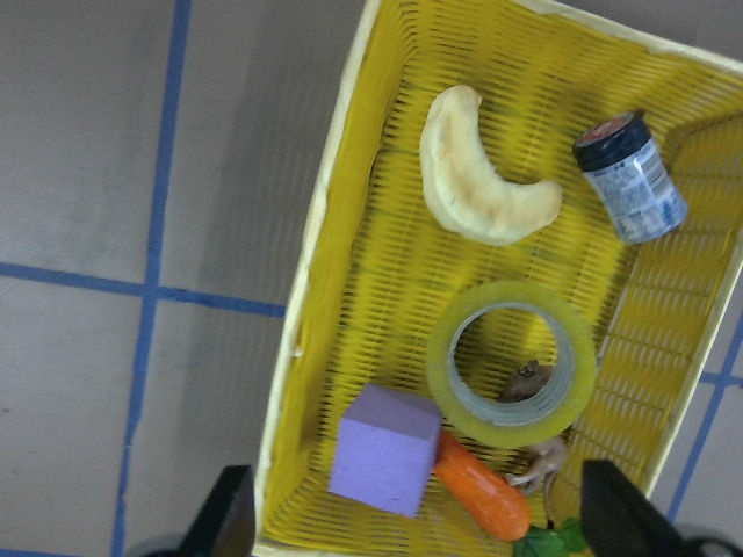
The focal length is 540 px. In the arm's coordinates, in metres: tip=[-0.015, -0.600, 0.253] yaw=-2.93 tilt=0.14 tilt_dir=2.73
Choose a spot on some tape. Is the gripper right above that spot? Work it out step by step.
Tape: at (538, 418)
Spot straight below the gripper: (354, 298)
Error right in the picture ≈ 0.115 m
Error up in the picture ≈ -0.072 m
Picture right, in the arm's axes = (cos(yaw), sin(yaw)) = (cos(-2.93), sin(-2.93)) = (-0.978, -0.210)
Picture up, in the arm's axes = (-sin(yaw), cos(yaw)) = (0.210, -0.978)
Move = error right × picture right + error up × picture up = 0.115 × (-0.978, -0.210) + (-0.072) × (0.210, -0.978) = (-0.128, 0.046) m
New position = tip + move = (-0.015, -0.600) + (-0.128, 0.046) = (-0.143, -0.554) m
Length of the move = √((-0.128)² + 0.046²) = 0.136 m
Lined up (within 0.02 m)? 0.136 ≥ 0.02, so no
